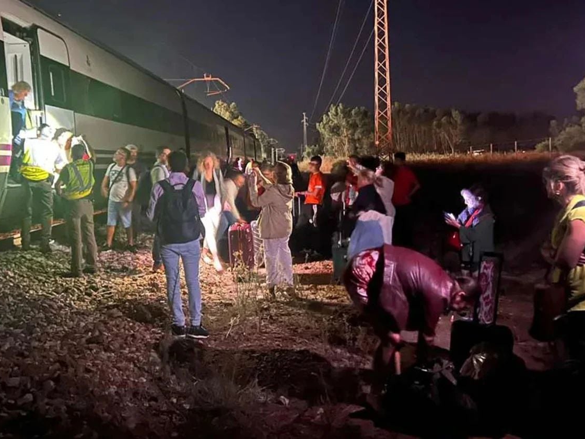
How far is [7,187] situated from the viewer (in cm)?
874

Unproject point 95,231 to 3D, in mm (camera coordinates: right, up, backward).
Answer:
(-3998, -238, -12168)

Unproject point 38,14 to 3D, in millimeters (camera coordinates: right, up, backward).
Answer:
(-4148, 3354, -9825)

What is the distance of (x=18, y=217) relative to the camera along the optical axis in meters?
9.50

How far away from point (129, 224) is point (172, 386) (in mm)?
5800

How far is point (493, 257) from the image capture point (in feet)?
16.4

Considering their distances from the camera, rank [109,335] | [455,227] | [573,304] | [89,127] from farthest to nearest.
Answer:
1. [89,127]
2. [455,227]
3. [109,335]
4. [573,304]

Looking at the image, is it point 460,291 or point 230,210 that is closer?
point 460,291

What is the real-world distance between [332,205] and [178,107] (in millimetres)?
10779

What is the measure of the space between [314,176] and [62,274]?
4.47 m

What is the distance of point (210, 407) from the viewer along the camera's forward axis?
4.58 metres

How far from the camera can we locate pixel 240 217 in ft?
32.2

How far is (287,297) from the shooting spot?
25.8 feet

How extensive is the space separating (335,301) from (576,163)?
14.8 ft

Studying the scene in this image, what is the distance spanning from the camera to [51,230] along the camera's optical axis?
11.0 m

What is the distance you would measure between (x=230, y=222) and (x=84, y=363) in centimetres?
500

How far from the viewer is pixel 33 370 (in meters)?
4.82

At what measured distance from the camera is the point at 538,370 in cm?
537

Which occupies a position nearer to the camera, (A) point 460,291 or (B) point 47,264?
(A) point 460,291

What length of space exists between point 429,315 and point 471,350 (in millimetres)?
744

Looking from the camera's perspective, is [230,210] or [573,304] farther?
[230,210]

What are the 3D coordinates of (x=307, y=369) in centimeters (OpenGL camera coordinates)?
(14, -136, -542)

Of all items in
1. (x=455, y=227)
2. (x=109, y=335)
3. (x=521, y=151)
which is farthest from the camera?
(x=521, y=151)
